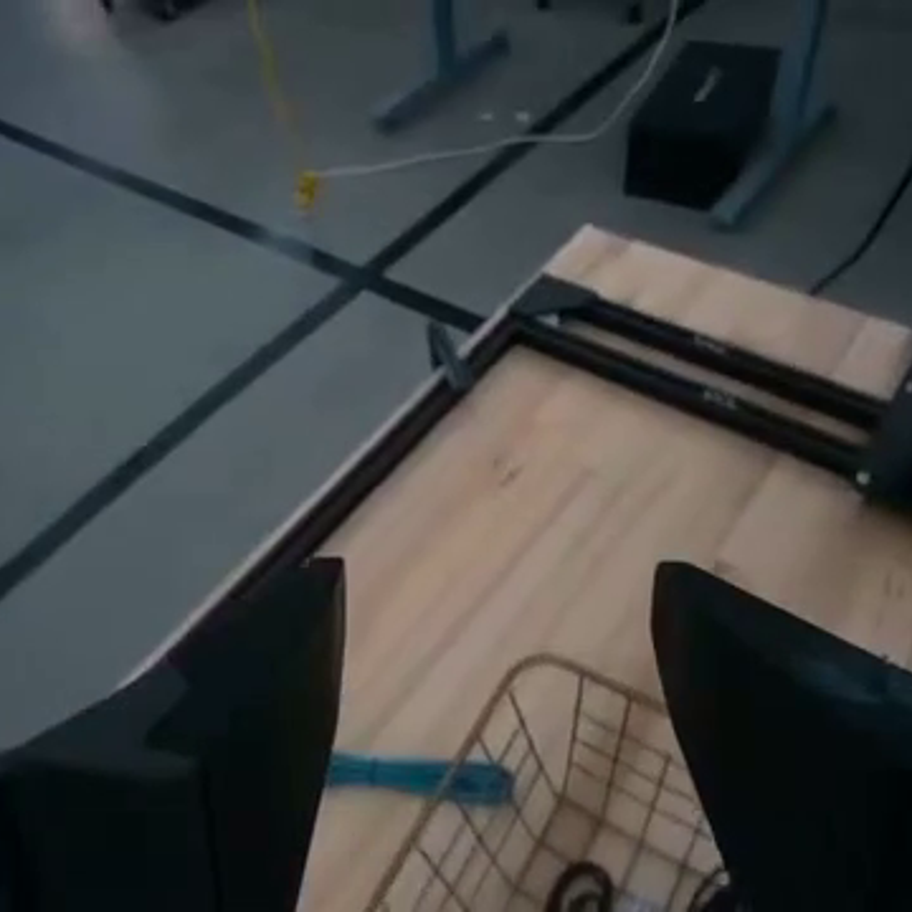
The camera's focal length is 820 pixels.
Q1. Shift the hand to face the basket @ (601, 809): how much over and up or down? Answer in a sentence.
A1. To center the basket on the tool axis, the gripper moves 8.7 centimetres to the right and 30.2 centimetres down.

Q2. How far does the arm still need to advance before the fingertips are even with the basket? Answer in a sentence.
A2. To be level with the basket, the gripper must still advance 28.8 centimetres.

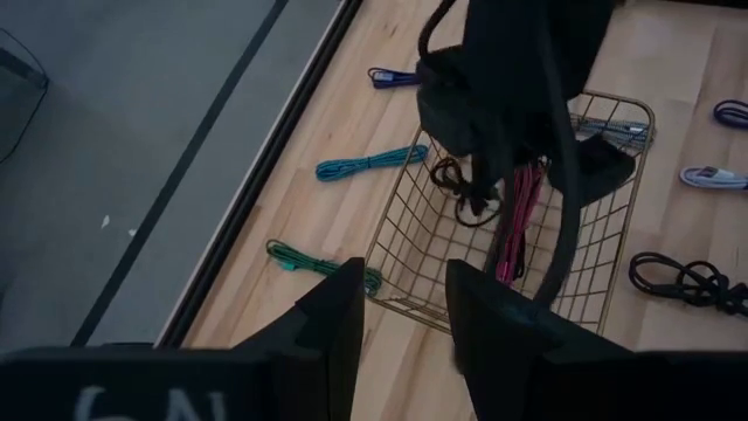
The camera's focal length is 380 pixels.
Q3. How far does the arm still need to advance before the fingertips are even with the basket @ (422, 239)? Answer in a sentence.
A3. To be level with the basket, the gripper must still advance 36.8 centimetres.

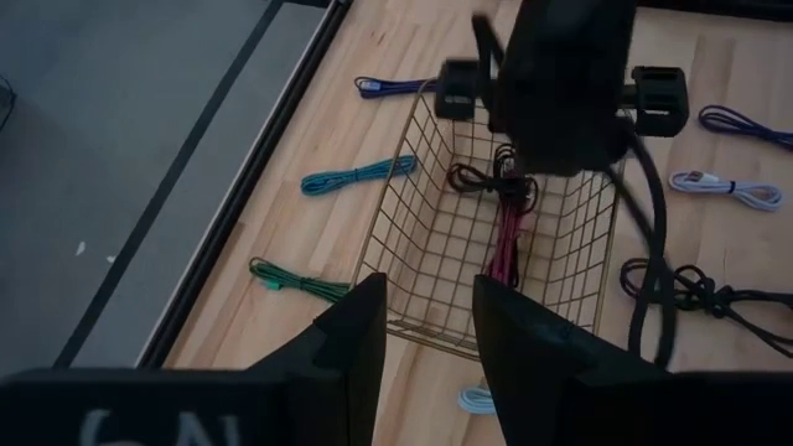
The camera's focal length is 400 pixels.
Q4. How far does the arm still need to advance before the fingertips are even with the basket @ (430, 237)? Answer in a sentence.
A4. To be level with the basket, the gripper must still advance 38.7 centimetres.

